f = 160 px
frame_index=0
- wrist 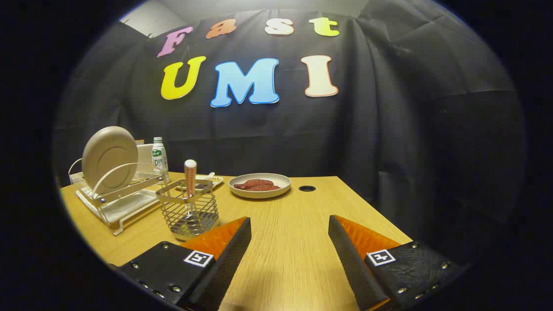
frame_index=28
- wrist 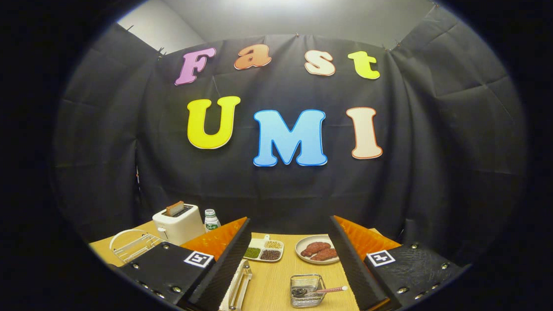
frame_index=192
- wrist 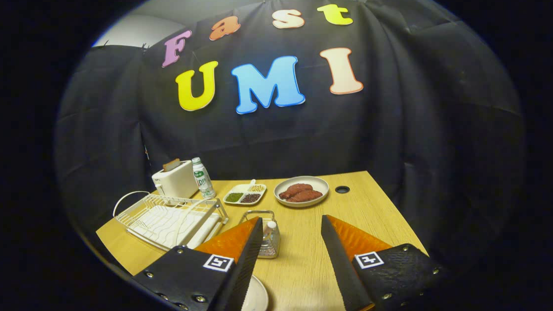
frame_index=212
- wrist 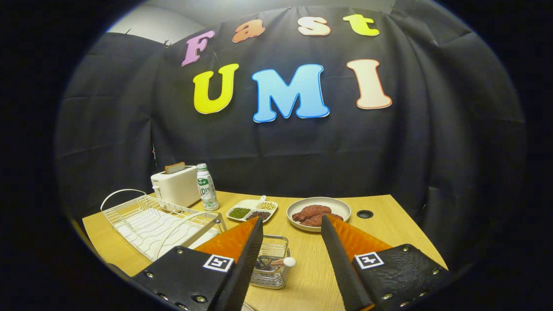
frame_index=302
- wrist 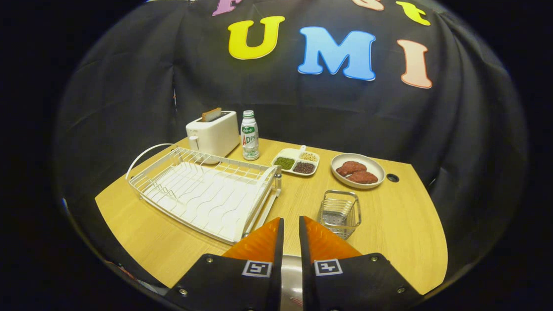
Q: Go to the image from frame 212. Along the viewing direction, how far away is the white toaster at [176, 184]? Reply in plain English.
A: The camera sees the white toaster at [176, 184] at a depth of 50.8 cm.
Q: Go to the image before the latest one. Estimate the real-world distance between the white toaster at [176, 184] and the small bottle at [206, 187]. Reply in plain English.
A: The actual distance between the white toaster at [176, 184] and the small bottle at [206, 187] is close to 12.8 cm.
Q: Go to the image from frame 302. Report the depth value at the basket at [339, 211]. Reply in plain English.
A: The z-distance from the camera to the basket at [339, 211] is 33.4 cm.
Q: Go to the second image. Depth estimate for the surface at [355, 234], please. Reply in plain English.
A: The surface at [355, 234] lies at roughly 9.7 cm from the camera.
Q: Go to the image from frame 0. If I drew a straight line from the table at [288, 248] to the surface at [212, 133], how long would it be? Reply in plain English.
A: Straight-line distance, the table at [288, 248] to the surface at [212, 133]: 70.9 cm.
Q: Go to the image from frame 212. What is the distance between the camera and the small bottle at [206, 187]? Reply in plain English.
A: Seen from the camera, the small bottle at [206, 187] lies at a depth of 53.0 cm.
